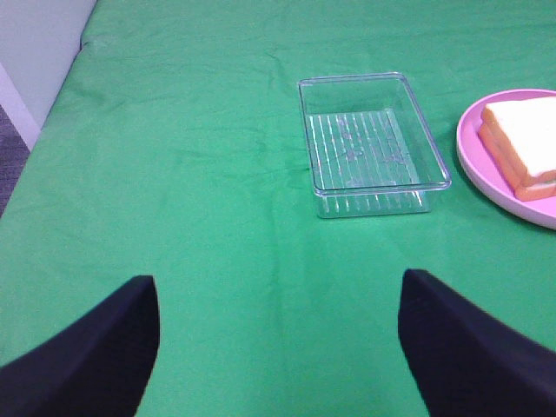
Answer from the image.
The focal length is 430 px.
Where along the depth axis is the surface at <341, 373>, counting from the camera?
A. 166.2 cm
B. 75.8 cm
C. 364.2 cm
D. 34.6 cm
D
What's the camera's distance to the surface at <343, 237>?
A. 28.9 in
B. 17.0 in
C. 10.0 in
B
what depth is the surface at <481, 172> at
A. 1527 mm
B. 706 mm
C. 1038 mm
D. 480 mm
D
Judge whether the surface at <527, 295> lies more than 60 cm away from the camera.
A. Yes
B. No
B
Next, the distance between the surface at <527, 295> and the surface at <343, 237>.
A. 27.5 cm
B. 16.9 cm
B
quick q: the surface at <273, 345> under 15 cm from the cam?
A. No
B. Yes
A
